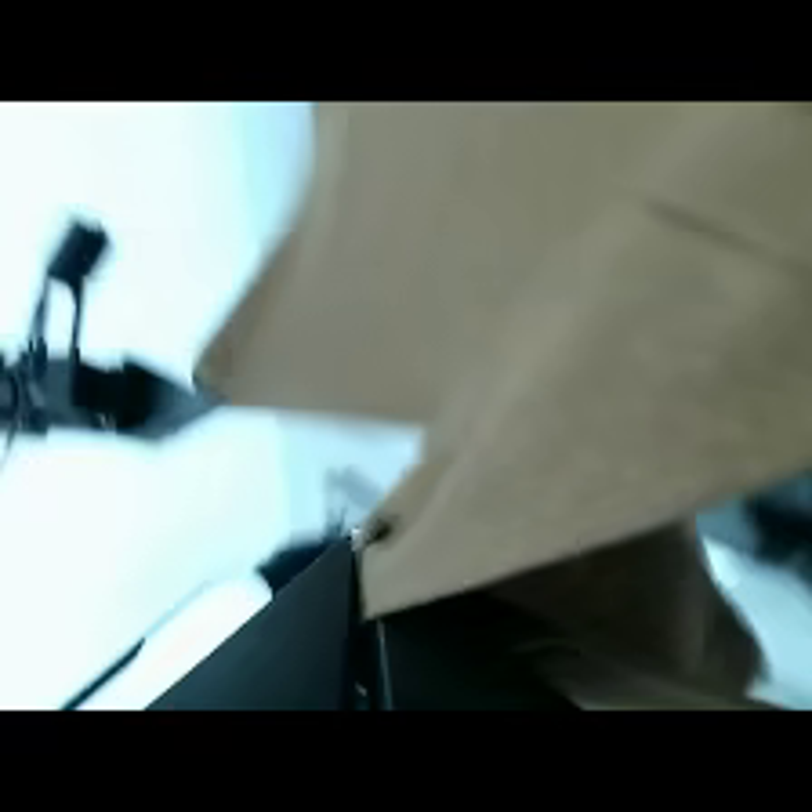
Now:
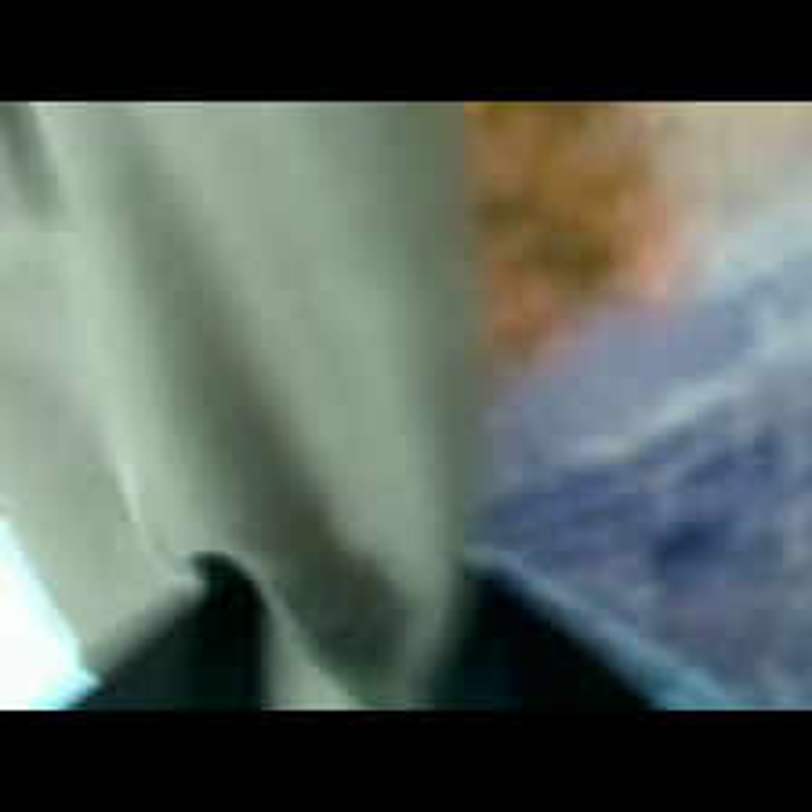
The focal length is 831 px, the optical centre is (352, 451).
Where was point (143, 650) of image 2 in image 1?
on the gripper
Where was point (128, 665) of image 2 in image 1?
on the gripper
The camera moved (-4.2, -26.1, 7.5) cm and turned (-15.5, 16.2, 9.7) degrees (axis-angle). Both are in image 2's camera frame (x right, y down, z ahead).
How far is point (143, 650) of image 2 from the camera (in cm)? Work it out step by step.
In image 1: it moves with the camera, so can't triangulate
Depth ≈ 13.9 cm
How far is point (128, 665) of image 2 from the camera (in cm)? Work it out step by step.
In image 1: it moves with the camera, so can't triangulate
Depth ≈ 13.3 cm
